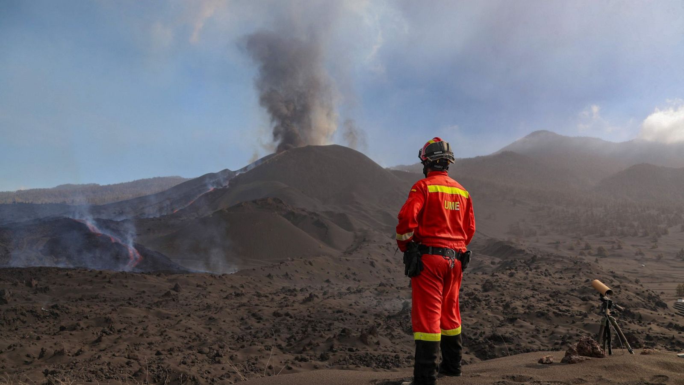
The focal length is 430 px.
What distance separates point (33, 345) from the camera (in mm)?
7598

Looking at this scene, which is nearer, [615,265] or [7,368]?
[7,368]

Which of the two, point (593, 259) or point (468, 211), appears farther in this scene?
point (593, 259)

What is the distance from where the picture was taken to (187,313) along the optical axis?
1147cm

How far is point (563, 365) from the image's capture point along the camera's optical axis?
4332 millimetres

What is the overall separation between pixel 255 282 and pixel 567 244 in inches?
929

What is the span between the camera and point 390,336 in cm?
859

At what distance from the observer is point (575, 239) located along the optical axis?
33.0 m

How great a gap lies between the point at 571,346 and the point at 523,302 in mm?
6355

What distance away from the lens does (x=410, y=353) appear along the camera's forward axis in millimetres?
7676

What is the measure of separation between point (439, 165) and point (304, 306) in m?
8.12

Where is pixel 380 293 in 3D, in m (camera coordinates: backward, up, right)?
(-13.89, -3.28, 1.24)

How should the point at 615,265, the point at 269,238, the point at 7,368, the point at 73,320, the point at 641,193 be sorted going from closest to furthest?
the point at 7,368
the point at 73,320
the point at 615,265
the point at 269,238
the point at 641,193

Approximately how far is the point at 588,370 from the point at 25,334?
997 centimetres

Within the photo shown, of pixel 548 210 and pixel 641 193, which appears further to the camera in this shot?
pixel 641 193

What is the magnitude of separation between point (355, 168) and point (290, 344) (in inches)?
2089

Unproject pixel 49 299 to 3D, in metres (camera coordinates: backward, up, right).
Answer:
(-12.86, -3.20, -8.77)

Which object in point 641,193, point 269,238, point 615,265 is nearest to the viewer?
point 615,265

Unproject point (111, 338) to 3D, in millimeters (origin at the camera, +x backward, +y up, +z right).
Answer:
(-8398, -2861, -4520)

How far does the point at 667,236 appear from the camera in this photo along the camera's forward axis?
29688 mm

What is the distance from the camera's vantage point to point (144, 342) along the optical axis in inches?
320

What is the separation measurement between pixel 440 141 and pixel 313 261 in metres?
16.8

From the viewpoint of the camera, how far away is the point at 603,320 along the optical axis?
4.36m
